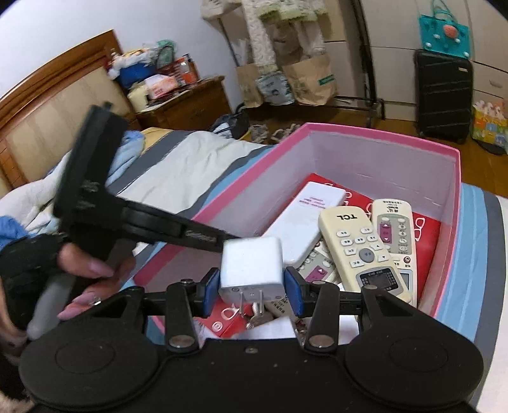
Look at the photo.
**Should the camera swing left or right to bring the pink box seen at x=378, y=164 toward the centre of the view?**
Right

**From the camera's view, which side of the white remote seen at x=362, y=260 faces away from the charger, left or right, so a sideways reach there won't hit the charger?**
Right

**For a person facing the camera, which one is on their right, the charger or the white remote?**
The charger

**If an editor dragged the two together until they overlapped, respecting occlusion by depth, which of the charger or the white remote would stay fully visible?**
The charger

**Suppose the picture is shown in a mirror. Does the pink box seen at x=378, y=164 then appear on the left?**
Yes

